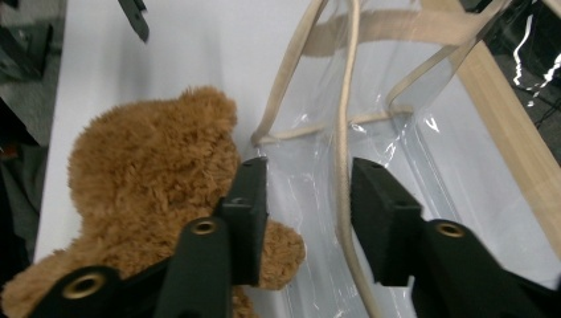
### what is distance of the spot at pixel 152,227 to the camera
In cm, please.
18.2 centimetres, roughly.

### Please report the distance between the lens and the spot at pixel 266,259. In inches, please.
7.4 inches, roughly.

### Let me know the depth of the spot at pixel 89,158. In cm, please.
19.3 centimetres, roughly.

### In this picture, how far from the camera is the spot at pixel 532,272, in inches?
About 11.2 inches from the camera.

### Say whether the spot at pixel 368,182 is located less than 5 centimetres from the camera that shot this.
no

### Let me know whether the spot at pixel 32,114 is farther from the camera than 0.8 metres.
yes

